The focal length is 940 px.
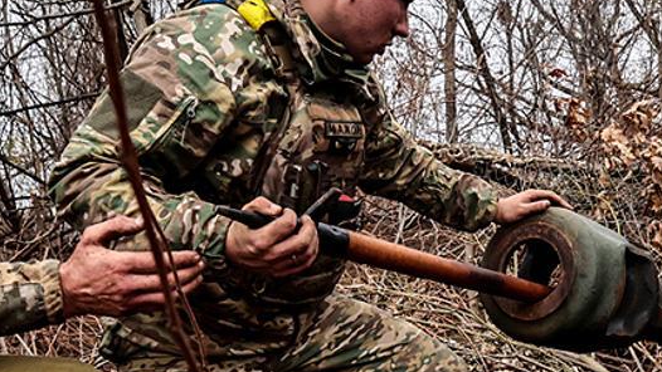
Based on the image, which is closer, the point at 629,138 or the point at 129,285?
the point at 129,285

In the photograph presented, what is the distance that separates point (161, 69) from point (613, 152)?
2.94m

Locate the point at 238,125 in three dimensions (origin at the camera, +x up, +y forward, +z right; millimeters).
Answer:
(178, 2765, -262)

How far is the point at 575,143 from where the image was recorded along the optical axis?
594 centimetres

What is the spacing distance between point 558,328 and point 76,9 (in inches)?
207

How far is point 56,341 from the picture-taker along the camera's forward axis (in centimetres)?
505

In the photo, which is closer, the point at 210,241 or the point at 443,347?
the point at 210,241

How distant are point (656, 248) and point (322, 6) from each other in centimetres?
272

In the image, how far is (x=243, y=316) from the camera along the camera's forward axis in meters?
2.90

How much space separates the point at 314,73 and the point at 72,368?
3.97 ft

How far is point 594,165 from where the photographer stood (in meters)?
5.54

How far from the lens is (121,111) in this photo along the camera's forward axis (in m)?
0.96

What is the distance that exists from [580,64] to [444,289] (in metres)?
6.47

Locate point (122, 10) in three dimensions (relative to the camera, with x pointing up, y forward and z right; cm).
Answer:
(117, 642, -137)

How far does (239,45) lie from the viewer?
278 cm

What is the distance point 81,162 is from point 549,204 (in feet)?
4.88

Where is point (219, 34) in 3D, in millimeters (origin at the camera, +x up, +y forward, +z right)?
(444, 2785, -320)

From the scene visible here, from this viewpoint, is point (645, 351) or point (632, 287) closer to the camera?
point (632, 287)

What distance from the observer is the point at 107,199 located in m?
2.42

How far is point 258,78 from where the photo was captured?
2782 mm

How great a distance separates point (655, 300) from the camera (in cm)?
292

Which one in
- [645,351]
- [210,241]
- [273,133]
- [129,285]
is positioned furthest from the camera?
[645,351]

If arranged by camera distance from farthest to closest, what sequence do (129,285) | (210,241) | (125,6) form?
1. (125,6)
2. (210,241)
3. (129,285)
